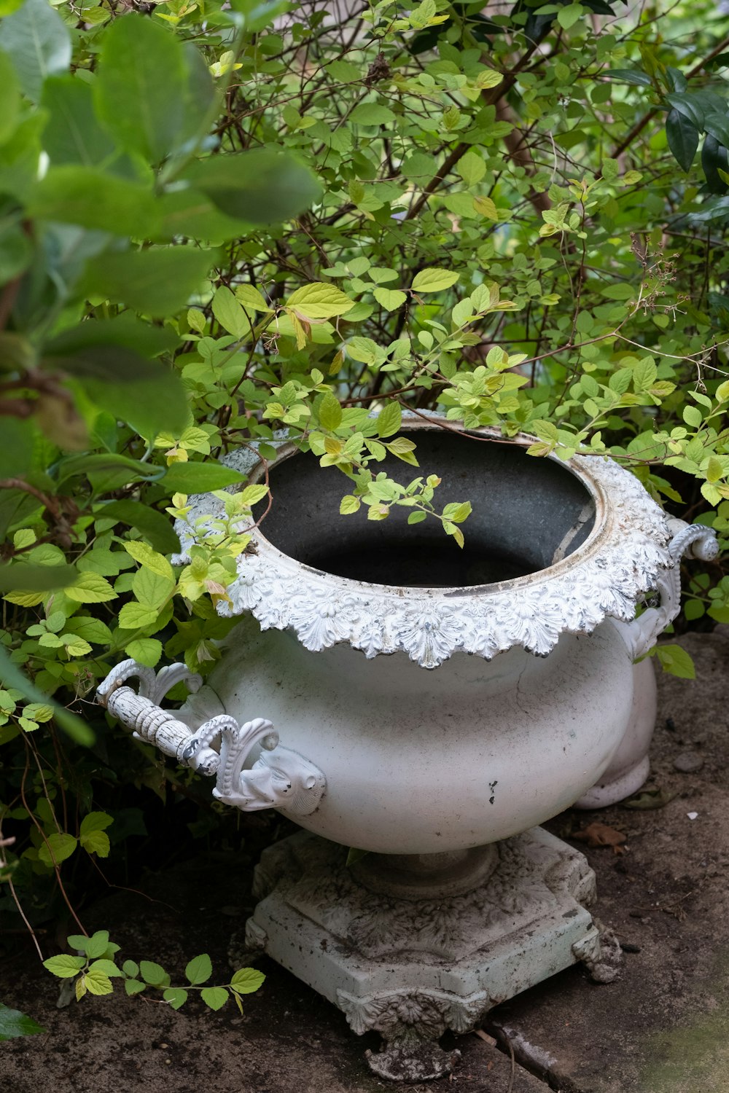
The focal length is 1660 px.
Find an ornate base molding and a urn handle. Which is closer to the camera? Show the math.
Ornate base molding: at (426, 942), depth ≈ 154.1 cm
Urn handle: at (221, 730), depth ≈ 133.3 cm
Comparison: 133.3 < 154.1
Answer: urn handle
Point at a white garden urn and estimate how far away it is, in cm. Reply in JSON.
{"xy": [431, 725], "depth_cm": 139.1}
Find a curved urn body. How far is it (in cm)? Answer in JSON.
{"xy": [436, 734], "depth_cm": 138.9}
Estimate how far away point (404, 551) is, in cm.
169.7
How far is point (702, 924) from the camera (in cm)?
165.9
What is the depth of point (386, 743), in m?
1.387
